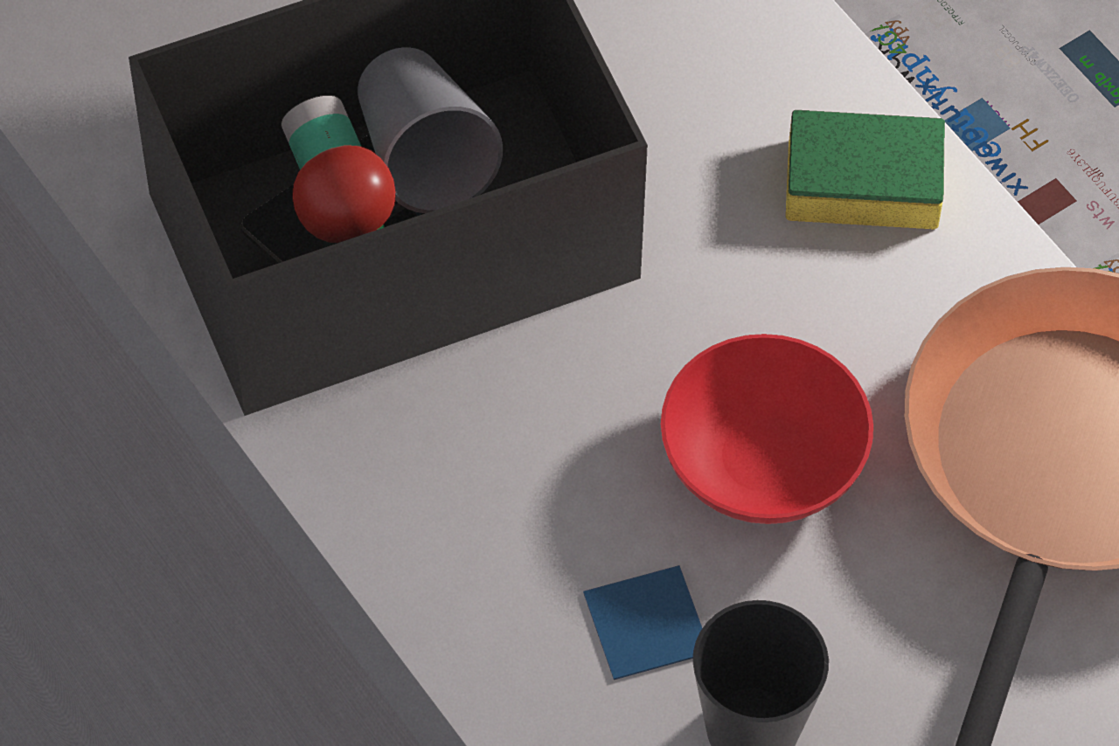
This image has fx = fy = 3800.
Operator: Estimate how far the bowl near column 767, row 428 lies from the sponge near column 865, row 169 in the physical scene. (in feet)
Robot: 0.7
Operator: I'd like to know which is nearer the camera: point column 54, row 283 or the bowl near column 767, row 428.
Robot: point column 54, row 283
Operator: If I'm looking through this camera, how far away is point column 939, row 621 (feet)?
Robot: 8.4
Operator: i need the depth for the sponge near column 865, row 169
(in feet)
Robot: 8.9
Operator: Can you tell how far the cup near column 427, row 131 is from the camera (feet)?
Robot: 8.8
